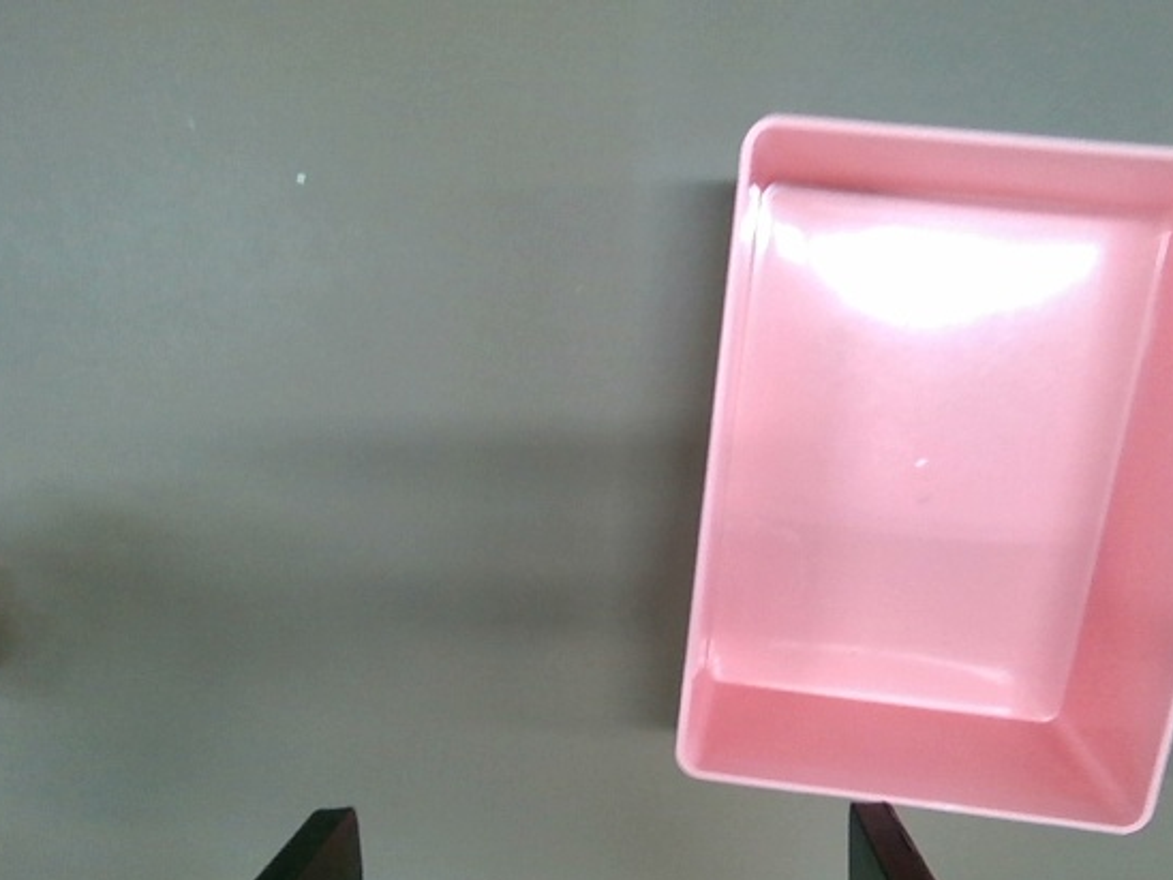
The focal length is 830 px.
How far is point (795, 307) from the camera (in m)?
0.47
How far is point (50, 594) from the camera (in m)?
0.56
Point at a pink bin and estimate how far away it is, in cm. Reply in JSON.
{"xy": [1000, 343], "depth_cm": 45.9}
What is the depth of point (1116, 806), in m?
0.43
